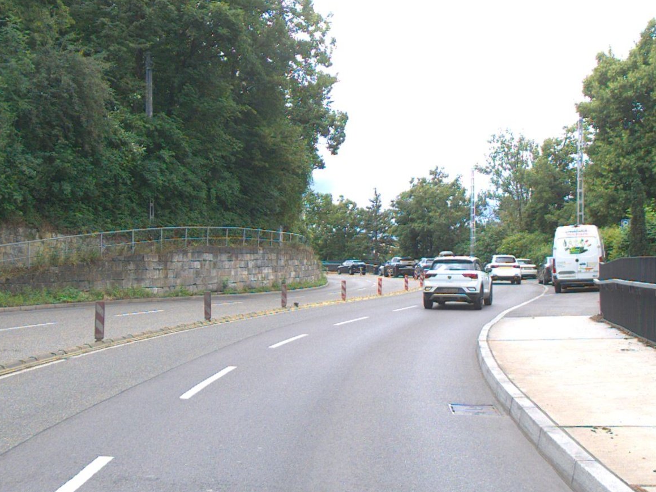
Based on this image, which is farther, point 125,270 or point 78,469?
point 125,270

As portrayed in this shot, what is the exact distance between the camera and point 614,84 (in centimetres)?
5300

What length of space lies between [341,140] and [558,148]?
83.5 ft

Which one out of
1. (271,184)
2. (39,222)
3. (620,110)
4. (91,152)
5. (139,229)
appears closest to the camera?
(39,222)

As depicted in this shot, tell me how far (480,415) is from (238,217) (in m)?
35.8

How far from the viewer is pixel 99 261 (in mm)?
30220

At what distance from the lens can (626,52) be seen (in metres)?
55.7

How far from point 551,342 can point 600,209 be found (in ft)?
138

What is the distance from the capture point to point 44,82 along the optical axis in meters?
29.0

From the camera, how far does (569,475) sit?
6837 mm

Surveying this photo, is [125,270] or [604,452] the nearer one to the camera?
[604,452]

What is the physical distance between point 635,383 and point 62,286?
838 inches

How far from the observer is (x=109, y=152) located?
32.5 metres

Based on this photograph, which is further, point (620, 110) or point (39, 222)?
point (620, 110)

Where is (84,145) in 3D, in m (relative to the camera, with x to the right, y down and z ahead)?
(-8.47, -3.33, 31.31)

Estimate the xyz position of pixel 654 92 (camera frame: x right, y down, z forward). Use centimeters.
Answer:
(1824, -823, 5244)

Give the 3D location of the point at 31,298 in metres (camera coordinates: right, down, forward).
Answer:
(-8.61, 1.46, 26.10)

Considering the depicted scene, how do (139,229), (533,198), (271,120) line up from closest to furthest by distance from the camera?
(139,229) < (271,120) < (533,198)

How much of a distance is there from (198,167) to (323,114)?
17.2m

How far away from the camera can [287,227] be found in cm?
5699

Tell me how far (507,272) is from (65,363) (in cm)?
4218

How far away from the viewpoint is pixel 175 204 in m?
38.1

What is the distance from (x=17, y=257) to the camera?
2857cm
